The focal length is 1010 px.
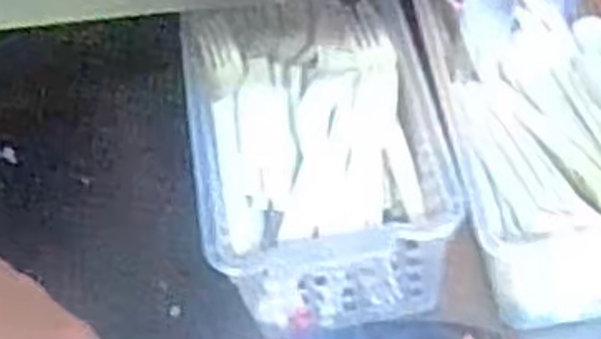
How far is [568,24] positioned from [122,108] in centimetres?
27.1

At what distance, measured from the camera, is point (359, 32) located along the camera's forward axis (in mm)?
596

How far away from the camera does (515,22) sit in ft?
2.001

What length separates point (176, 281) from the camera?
22.15 inches

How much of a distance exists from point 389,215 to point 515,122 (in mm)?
92

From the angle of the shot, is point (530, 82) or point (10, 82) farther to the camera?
point (530, 82)

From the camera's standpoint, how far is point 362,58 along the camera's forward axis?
592 mm

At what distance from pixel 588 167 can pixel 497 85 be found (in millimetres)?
77

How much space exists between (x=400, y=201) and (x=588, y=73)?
5.39 inches

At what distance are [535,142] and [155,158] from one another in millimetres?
213

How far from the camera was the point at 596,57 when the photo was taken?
596mm

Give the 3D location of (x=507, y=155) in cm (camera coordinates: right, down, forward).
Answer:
(11.7, -0.8, 56.6)

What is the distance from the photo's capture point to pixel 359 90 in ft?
1.922

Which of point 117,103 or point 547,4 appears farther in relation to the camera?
point 547,4

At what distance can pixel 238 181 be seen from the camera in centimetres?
55.6

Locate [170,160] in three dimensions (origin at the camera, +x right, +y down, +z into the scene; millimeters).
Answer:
(-72, -5, 562)

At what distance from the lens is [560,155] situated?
0.560 metres

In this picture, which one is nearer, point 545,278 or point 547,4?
point 545,278

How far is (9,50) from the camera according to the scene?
21.00 inches

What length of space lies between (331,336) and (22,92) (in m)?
0.206

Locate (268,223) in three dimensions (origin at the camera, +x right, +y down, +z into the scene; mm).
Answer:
(-18, 29, 551)
